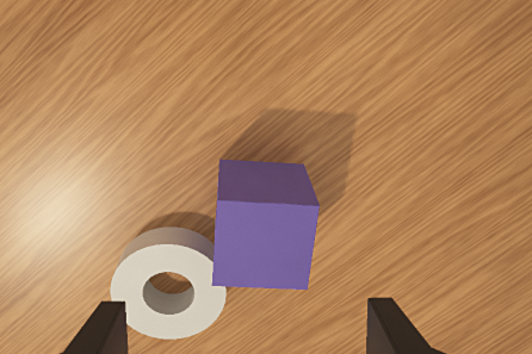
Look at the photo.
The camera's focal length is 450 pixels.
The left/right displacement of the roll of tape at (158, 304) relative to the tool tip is 55 millimeters to the left.
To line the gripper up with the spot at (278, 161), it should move 20 millimeters to the right and 6 millimeters up.
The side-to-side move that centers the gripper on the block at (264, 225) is 10 millimeters to the right.
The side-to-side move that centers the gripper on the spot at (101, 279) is 93 millimeters to the left.
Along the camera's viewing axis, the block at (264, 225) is 228 millimeters out.
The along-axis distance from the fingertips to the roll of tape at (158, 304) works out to 163 millimeters.
